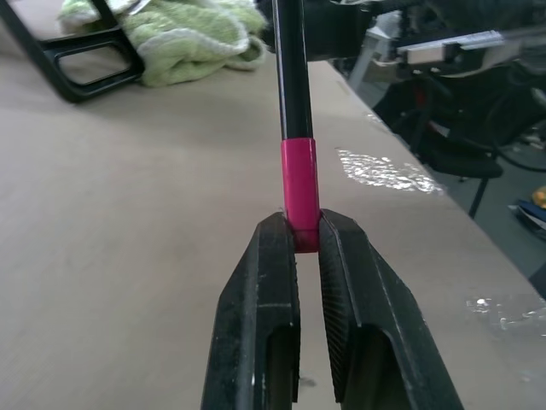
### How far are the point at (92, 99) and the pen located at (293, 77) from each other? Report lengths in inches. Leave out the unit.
7.0

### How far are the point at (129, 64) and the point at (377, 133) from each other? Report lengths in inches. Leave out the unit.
9.2

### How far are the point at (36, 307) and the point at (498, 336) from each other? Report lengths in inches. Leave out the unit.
7.9

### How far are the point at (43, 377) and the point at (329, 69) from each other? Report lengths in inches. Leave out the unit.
18.6

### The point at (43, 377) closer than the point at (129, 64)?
yes

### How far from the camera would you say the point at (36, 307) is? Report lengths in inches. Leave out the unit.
4.3

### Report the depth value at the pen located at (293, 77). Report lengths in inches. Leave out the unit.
3.9

